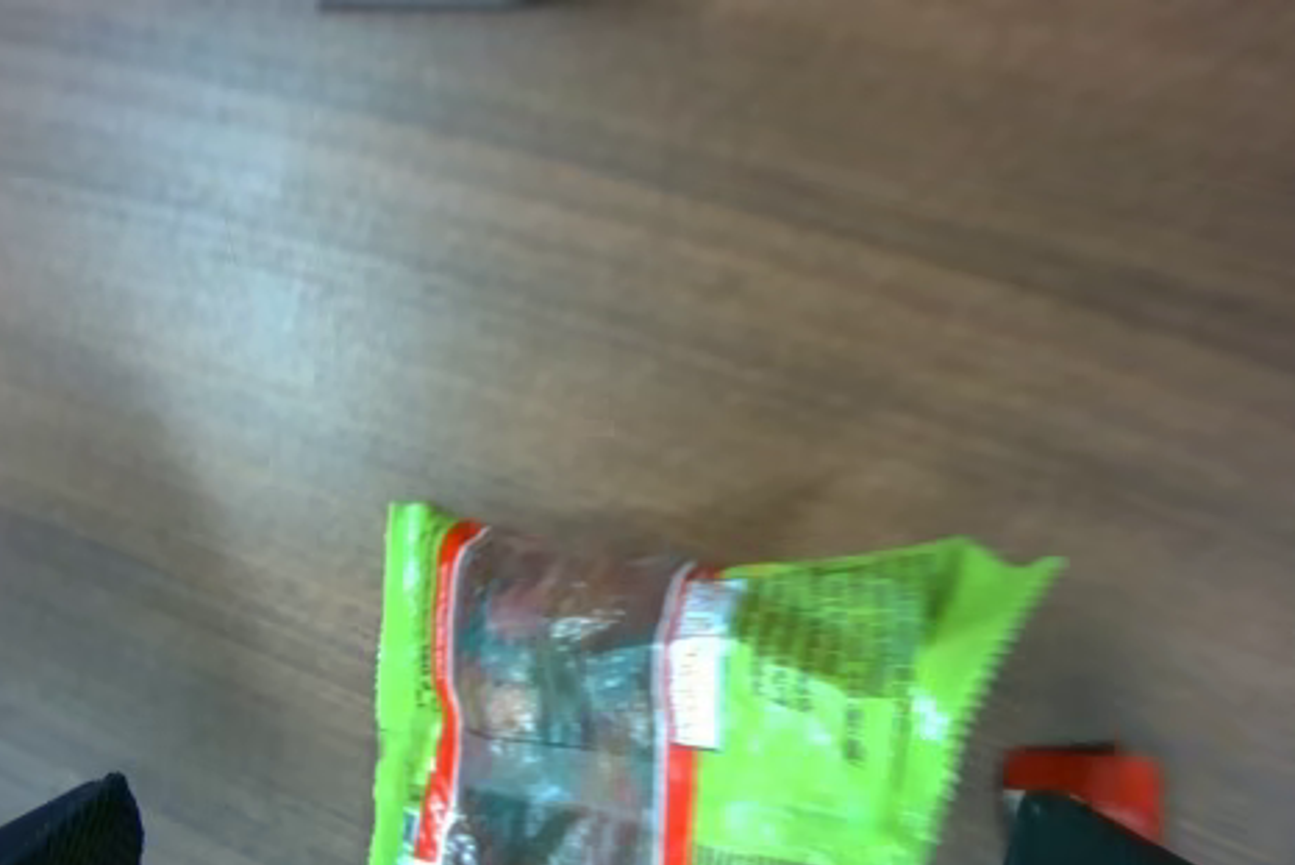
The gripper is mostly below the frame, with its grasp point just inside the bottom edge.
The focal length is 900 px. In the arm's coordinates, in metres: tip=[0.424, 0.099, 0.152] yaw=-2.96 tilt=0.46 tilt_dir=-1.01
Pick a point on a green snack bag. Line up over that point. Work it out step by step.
Green snack bag: at (671, 727)
Where the gripper would land: (661, 658)
Offset right in the image ≈ 0.002 m
Offset up in the image ≈ -0.015 m
Image right, in the arm's axes = (cos(yaw), sin(yaw)) = (cos(-2.96), sin(-2.96)) = (-0.984, -0.181)
Image up, in the arm's axes = (-sin(yaw), cos(yaw)) = (0.181, -0.984)
Move = offset right · image right + offset up · image up = 0.002 · (-0.984, -0.181) + (-0.015) · (0.181, -0.984) = (-0.005, 0.014) m
Goal = tip + move = (0.424, 0.099) + (-0.005, 0.014) = (0.419, 0.113) m
Distance to move = √((-0.005)² + 0.014²) = 0.015 m
Lined up already (within 0.02 m)? 0.015 < 0.02, so yes
